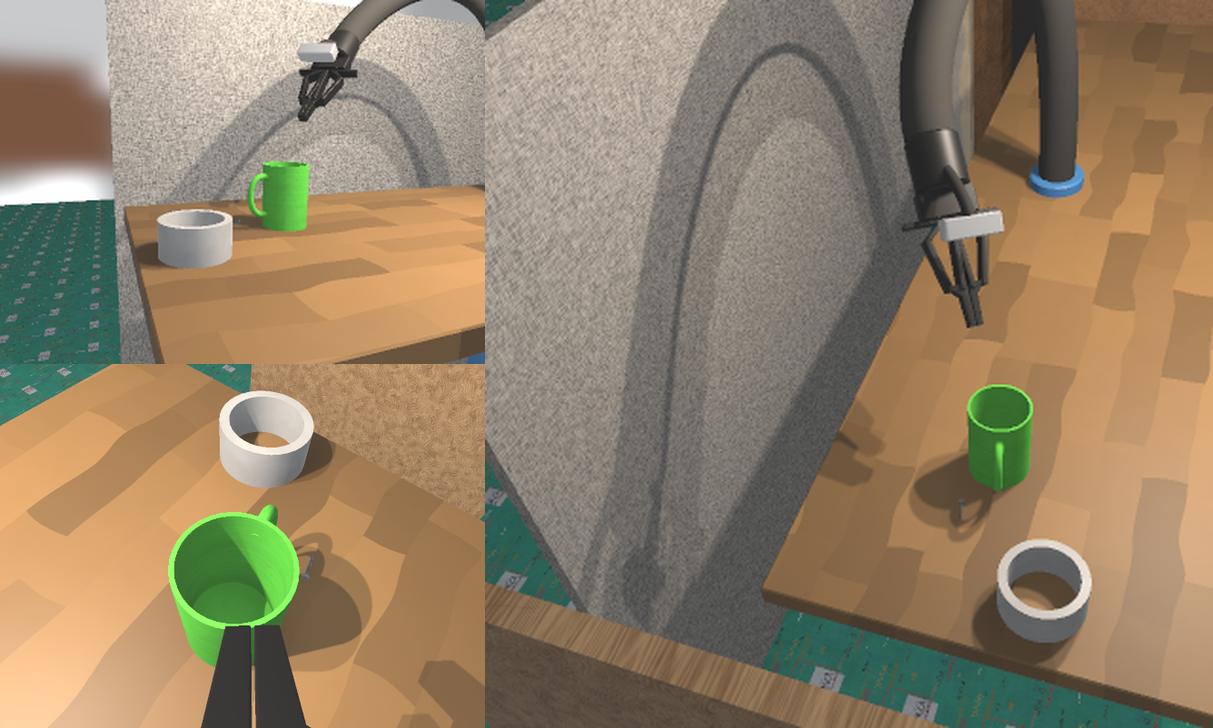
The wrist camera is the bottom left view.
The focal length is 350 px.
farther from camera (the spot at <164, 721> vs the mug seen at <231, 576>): The mug seen at <231, 576>
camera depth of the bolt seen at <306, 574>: 30.3 centimeters
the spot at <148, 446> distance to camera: 38.2 centimeters
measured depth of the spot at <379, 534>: 33.7 centimeters
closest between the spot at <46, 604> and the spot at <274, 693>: The spot at <274, 693>
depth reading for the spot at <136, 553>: 31.5 centimeters
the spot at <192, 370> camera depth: 45.5 centimeters
